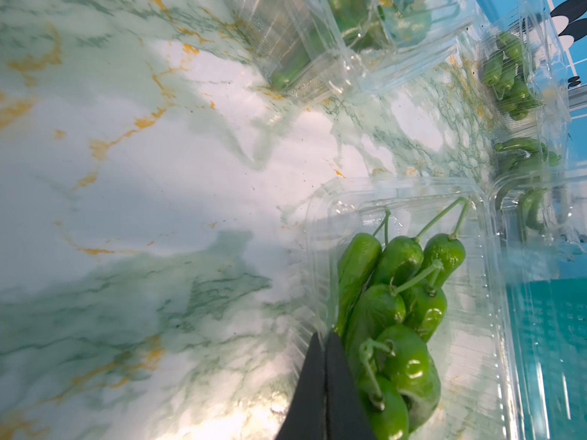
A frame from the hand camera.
Of the spot at pixel (x=212, y=138) and the spot at pixel (x=93, y=374), the one in front from the camera's view is the spot at pixel (x=93, y=374).
Of the spot at pixel (x=585, y=393) and the spot at pixel (x=104, y=40), the one in front from the camera's view is the spot at pixel (x=104, y=40).
Of the spot at pixel (x=339, y=406) and the spot at pixel (x=268, y=160), the one in front from the camera's view is the spot at pixel (x=339, y=406).
The distance from the camera to the spot at pixel (x=455, y=252) comes out to 0.129 meters.
